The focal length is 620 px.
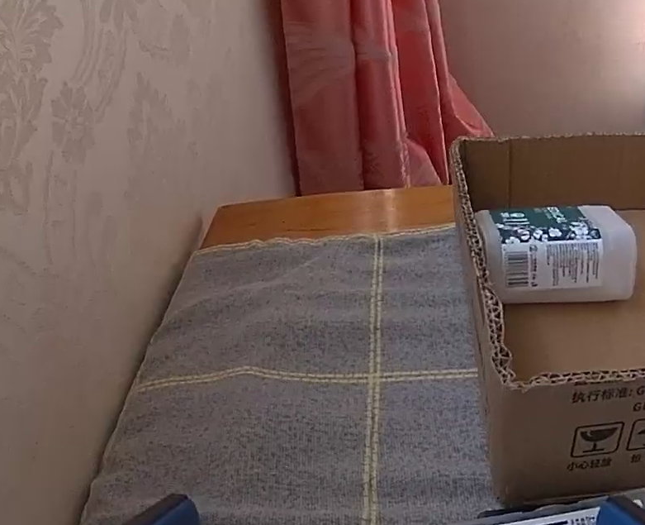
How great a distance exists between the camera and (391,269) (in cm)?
41.0

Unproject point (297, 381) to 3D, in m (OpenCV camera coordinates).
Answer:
(-0.014, 0.064, 0.329)

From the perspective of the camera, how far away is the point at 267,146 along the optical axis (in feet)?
2.624

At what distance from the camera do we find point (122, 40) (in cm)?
38.3

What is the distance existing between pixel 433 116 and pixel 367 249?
0.763 m

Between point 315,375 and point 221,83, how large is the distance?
0.388 metres

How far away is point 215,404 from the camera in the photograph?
319mm

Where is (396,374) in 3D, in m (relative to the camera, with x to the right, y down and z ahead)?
(0.040, 0.061, 0.328)

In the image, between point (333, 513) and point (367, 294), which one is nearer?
point (333, 513)

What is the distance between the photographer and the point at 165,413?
0.321m

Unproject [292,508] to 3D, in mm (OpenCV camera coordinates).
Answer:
(-15, 110, 262)

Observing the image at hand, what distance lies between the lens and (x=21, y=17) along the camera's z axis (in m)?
0.262

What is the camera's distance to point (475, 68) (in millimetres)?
1390

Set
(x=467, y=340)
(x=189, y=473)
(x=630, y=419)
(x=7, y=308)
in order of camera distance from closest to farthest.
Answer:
(x=630, y=419) → (x=7, y=308) → (x=189, y=473) → (x=467, y=340)

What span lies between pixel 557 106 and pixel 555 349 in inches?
50.88

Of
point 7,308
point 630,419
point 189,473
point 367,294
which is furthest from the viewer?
point 367,294

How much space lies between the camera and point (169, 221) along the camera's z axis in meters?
0.459

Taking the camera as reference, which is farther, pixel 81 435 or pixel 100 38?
pixel 100 38

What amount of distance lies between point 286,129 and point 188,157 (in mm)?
441

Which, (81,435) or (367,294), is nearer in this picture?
(81,435)

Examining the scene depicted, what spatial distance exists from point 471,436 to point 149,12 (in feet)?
1.213

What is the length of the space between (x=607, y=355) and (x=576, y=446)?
9.1 centimetres

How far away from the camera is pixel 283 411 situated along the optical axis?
31.1 cm
